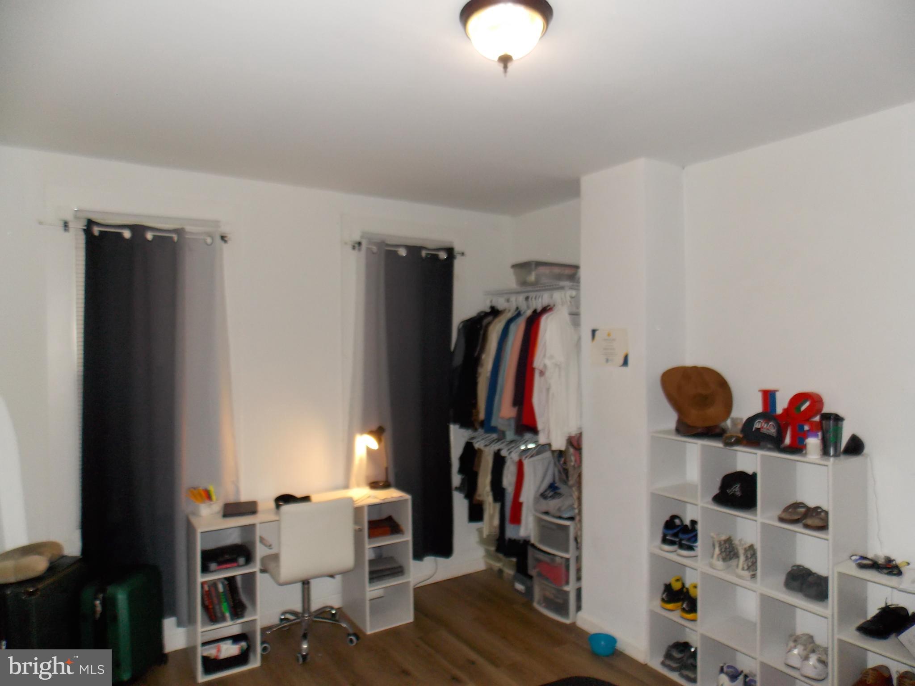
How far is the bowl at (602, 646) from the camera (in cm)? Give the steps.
Edges: (587, 641), (617, 641)
Physical size ≈ 15.7 cm
Apparent size = 617 - 587 = 30 px
Focal length ≈ 610 px
Depth = focal length × physical size / apparent size = 610 × 15.7 / 30 = 319.2 cm
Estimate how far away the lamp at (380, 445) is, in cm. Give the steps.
Edges: (373, 429), (380, 489)
Physical size ≈ 38.7 cm
Apparent size = √((380 - 373)² + (489 - 429)²) = 60 px
Depth = focal length × physical size / apparent size = 610 × 38.7 / 60 = 393.4 cm
